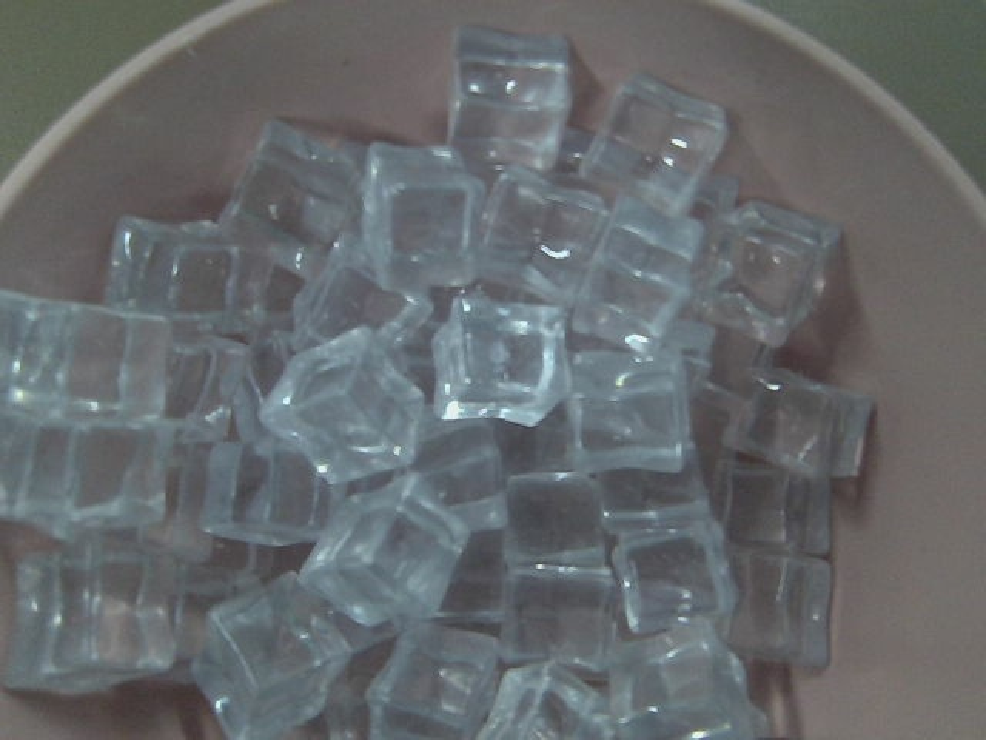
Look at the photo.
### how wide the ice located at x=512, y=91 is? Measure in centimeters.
roughly 2.5 centimeters

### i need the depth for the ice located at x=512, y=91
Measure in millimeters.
I'd say 149 millimeters.

